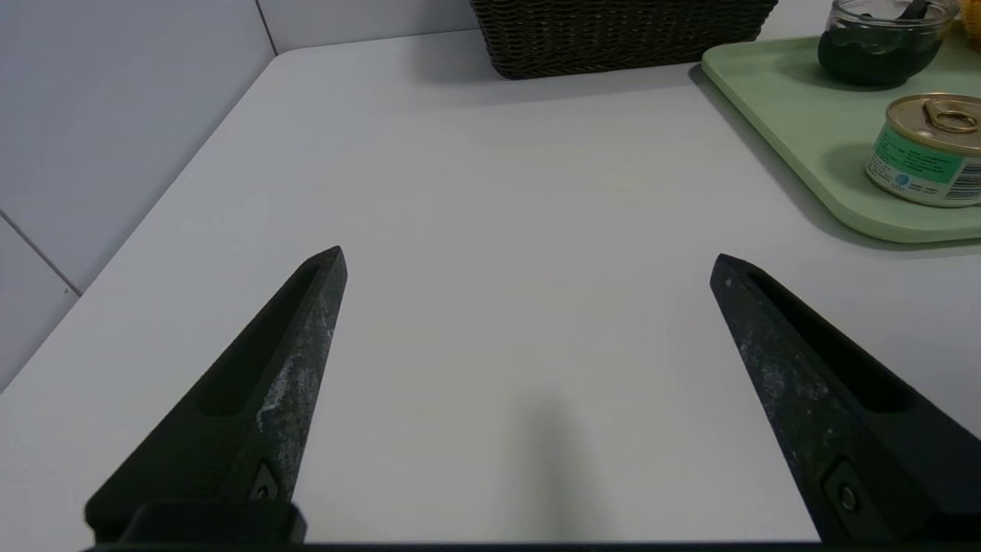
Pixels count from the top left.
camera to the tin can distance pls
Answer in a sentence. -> I'd say 25.2 centimeters.
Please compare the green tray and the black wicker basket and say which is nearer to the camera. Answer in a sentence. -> It looks like the green tray is nearer.
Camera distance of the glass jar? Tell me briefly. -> 34.9 centimeters.
